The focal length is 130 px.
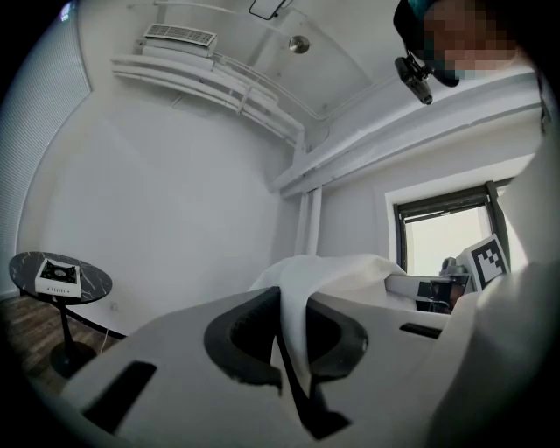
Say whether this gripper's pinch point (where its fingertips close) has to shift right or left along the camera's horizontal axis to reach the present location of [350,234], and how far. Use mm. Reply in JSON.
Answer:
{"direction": "right", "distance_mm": 651}

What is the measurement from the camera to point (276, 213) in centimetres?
172.8

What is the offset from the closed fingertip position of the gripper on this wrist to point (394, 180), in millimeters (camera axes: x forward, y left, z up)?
(793, -975, 418)

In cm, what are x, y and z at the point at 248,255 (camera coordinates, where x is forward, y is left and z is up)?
(143.3, 35.0, -37.1)

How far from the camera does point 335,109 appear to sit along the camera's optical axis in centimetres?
144.9

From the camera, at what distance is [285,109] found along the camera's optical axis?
1678 millimetres

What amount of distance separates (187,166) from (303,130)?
4.750 feet

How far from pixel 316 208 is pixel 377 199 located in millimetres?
596

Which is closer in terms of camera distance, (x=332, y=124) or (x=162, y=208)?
(x=162, y=208)

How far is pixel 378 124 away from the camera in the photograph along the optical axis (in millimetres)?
593

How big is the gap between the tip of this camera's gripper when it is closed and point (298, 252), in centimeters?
128.5

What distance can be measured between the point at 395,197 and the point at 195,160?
6.727 feet

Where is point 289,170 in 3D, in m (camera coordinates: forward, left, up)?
(1.320, -0.094, 0.551)

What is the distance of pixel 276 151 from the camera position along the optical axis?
189.0 cm

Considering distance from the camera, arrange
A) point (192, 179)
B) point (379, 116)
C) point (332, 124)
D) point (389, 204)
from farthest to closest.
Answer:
point (332, 124) → point (192, 179) → point (389, 204) → point (379, 116)

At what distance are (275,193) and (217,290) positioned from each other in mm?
1347

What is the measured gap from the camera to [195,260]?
1125 millimetres

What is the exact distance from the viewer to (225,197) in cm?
138.4

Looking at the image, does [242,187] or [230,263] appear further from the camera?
[242,187]

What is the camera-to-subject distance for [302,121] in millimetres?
1803

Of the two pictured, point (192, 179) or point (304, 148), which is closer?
point (192, 179)

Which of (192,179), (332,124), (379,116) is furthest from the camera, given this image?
(332,124)

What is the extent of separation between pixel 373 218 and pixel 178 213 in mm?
1794

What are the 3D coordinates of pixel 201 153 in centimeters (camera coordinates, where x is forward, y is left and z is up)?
(128.4, 90.0, 79.7)

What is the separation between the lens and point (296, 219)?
189.1cm

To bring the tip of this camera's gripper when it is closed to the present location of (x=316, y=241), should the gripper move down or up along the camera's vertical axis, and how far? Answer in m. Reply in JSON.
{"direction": "down", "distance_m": 0.135}

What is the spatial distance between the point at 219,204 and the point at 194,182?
1.158 ft
